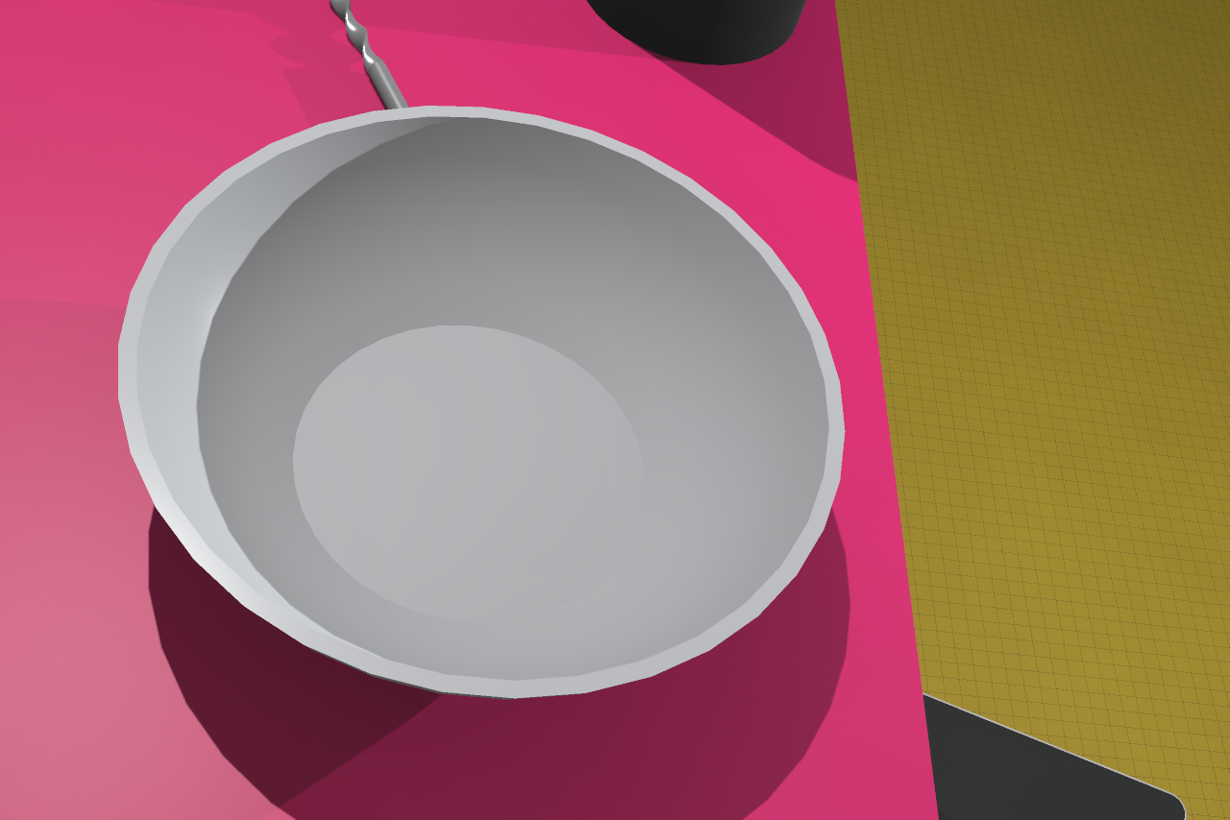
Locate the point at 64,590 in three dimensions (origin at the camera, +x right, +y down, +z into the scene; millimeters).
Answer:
(-97, 32, 274)

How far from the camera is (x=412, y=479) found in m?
0.297

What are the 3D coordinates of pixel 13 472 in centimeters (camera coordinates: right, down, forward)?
(-11.0, 1.2, 28.5)

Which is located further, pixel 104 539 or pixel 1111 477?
pixel 1111 477

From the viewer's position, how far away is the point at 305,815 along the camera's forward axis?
260 mm

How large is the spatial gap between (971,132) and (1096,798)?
453 mm

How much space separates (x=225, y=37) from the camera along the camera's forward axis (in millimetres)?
361

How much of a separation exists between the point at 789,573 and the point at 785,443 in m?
0.036

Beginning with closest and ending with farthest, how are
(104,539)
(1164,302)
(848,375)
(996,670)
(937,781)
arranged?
1. (104,539)
2. (848,375)
3. (937,781)
4. (996,670)
5. (1164,302)

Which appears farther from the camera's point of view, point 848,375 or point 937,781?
point 937,781

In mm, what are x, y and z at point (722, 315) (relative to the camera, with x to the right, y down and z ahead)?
(21, -19, 311)

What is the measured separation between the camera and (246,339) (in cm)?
29.4

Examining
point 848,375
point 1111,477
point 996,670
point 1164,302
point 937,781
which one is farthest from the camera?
point 1164,302

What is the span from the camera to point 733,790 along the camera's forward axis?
278 mm

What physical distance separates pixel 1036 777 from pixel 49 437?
0.562m

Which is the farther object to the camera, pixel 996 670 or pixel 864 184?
pixel 864 184

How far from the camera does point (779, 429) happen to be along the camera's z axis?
0.967 feet

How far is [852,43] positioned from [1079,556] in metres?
0.392

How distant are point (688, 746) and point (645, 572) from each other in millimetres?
33

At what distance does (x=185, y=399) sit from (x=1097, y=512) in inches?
26.14

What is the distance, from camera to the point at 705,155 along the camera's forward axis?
0.371 m

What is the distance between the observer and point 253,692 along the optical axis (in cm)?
27.0

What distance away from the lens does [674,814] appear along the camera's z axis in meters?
0.273
